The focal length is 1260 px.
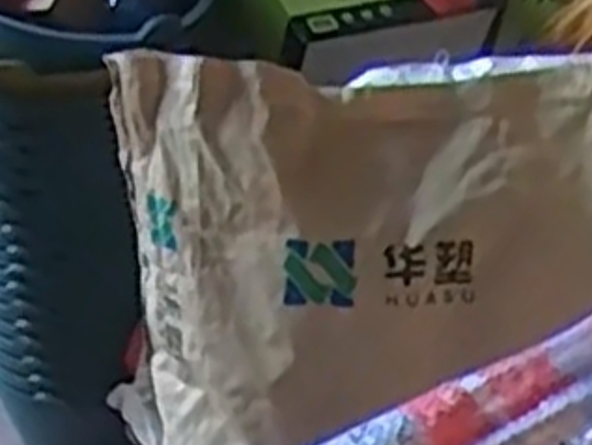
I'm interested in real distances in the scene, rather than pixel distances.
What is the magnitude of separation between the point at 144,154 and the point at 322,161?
0.489ft

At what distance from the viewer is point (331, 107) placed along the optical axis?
1005 millimetres

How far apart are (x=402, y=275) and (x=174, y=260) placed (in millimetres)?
181

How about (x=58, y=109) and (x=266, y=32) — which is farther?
(x=266, y=32)

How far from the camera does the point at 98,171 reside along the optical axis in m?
1.31

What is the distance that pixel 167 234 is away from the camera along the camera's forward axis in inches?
39.31

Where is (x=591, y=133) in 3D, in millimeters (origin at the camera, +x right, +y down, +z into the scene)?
(228, -69, 1006)

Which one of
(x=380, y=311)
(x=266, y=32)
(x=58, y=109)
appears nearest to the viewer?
(x=380, y=311)

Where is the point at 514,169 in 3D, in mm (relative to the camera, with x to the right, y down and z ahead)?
(170, -41, 1006)

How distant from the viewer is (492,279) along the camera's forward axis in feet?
3.24

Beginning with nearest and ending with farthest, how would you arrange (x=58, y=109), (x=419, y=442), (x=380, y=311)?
(x=419, y=442) < (x=380, y=311) < (x=58, y=109)

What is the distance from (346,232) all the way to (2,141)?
424mm

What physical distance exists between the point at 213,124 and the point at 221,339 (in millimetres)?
168

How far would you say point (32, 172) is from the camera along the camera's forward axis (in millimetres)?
1266

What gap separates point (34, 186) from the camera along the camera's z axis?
50.07 inches

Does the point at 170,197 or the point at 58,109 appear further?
the point at 58,109

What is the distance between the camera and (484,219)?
3.231 feet

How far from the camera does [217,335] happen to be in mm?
988

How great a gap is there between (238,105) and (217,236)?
10.2 cm

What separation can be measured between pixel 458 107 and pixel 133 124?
26.3 centimetres

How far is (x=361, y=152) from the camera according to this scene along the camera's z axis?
99.7 cm

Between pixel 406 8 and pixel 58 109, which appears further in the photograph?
pixel 406 8

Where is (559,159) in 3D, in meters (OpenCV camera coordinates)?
(0.205, -0.049, 1.009)
